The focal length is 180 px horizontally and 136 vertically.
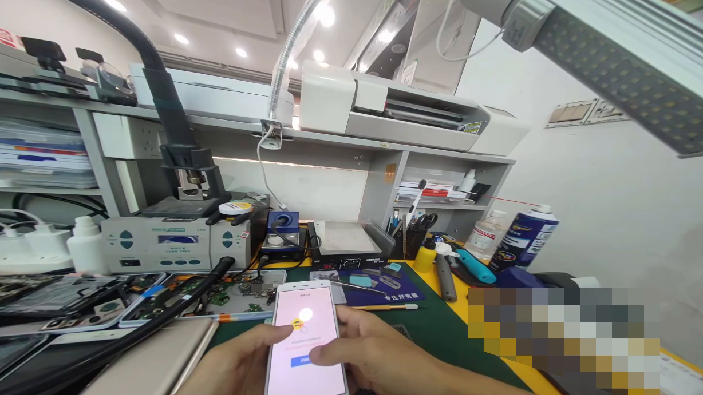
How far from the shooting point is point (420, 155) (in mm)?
532

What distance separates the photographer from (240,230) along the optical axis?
0.30 m

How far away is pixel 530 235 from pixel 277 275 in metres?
0.52

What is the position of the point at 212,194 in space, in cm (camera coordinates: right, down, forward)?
(-25.8, -0.8, 33.2)

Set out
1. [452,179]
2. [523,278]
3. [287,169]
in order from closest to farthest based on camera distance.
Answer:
[523,278] < [452,179] < [287,169]

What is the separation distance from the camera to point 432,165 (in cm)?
54.9

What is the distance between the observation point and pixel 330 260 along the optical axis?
13.93 inches

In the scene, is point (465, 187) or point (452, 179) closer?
point (452, 179)

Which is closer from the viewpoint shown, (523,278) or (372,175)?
(523,278)

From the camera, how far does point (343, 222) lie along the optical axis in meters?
0.54

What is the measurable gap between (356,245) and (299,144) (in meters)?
0.39

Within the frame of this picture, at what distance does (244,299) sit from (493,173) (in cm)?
69.4

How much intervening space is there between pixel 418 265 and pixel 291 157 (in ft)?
1.61

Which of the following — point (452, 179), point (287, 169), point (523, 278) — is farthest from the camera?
point (287, 169)

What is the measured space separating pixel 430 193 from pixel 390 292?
0.973 feet

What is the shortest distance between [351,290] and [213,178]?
360mm

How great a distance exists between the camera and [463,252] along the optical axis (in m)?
0.46

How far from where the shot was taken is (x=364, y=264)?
38.2 centimetres

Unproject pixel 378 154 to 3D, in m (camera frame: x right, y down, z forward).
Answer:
(0.075, -0.161, 0.519)

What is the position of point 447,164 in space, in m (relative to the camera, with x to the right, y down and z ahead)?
(0.283, -0.130, 0.554)

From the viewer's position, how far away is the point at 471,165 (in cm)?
58.4

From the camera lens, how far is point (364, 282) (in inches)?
13.36

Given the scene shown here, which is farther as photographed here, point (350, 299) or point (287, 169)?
point (287, 169)
